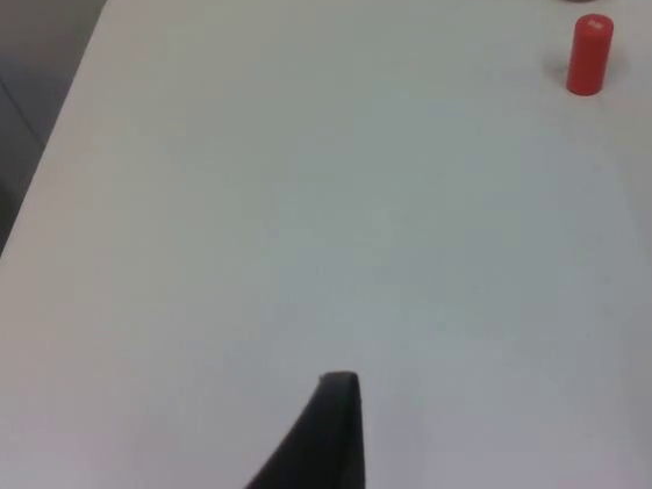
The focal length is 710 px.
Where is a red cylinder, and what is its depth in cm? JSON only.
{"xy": [593, 35], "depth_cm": 56.1}
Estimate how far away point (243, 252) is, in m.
0.514
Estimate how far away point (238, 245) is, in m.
0.519
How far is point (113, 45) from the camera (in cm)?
70.2
